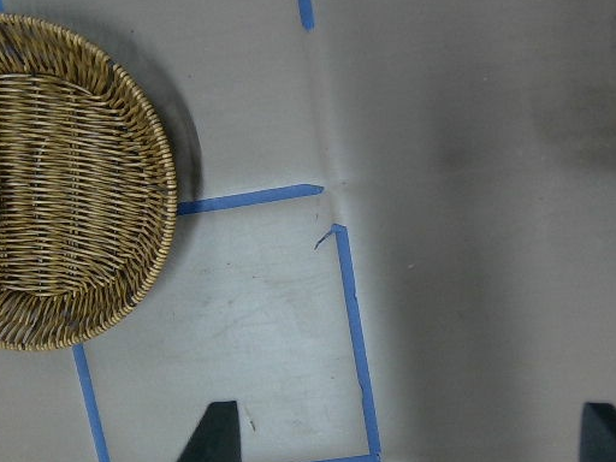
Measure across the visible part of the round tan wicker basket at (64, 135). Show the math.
Physical size ≈ 23.3 cm
Opposite edges: (70, 31), (70, 344)
Size in the image = 344 − 31 = 313 px
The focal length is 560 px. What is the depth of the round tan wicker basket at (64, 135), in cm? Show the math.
Depth = focal length × physical size / size in the image = 560 × 23.3 / 313 = 41.7 cm
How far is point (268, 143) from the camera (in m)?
0.439
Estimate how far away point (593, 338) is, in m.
0.453
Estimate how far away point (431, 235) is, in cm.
44.5
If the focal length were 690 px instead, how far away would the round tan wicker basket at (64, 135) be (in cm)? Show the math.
Depth = focal length × physical size / size in the image = 690 × 23.3 / 313 = 51.4 cm
